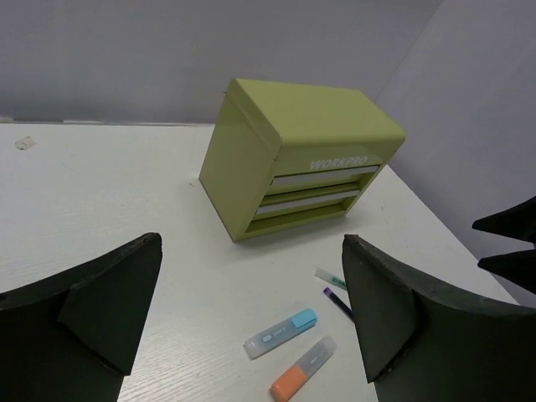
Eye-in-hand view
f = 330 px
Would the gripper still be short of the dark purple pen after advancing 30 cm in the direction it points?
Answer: no
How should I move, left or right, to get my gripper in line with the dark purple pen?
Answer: right
